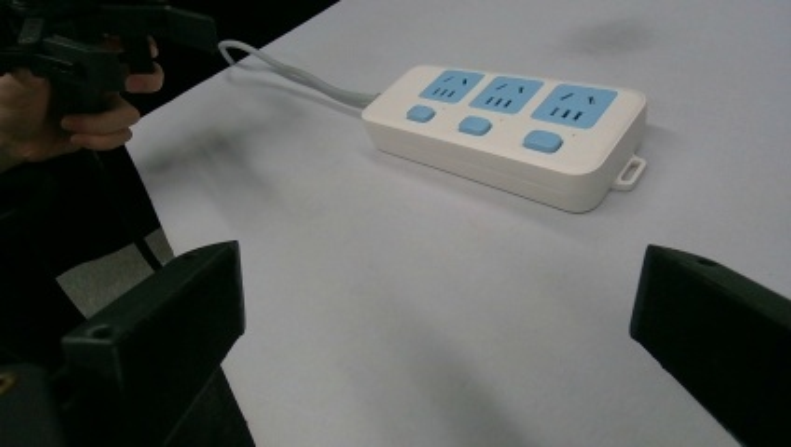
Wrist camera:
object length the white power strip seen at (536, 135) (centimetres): 16.1
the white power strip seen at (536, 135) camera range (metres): 0.207
